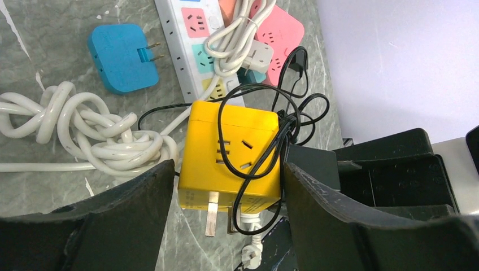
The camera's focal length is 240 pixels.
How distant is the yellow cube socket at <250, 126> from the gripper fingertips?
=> Approximately 2.8 cm.
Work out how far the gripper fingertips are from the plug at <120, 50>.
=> About 17.5 cm.
